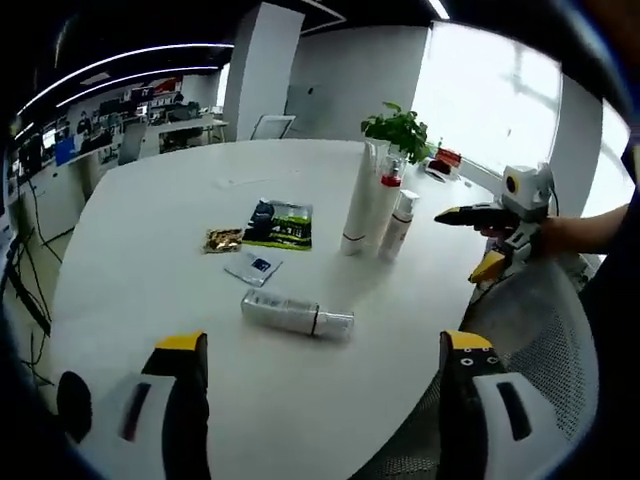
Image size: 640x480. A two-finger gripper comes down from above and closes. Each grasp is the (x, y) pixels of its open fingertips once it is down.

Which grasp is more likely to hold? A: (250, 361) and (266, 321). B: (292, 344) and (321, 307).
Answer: B

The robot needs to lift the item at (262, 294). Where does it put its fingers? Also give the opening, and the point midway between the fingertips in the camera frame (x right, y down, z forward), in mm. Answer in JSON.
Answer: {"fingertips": [[298, 349], [307, 299]], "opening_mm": 70, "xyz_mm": [-24, 94, 226]}

